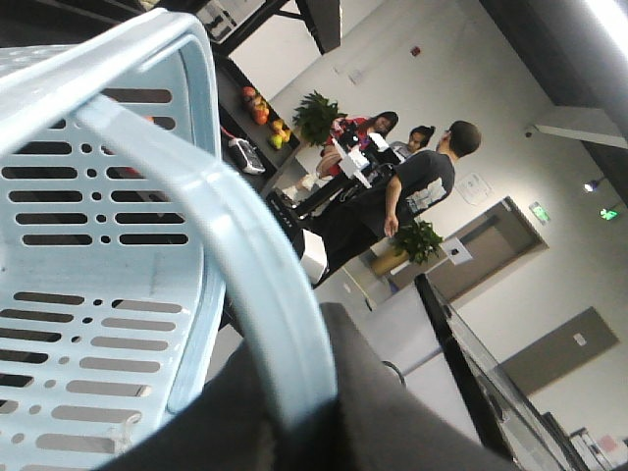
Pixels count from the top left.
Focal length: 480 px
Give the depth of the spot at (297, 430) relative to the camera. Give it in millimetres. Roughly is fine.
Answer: about 79 mm
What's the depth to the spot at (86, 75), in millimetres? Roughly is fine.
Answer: about 134 mm
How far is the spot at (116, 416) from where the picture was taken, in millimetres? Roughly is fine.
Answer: about 256 mm
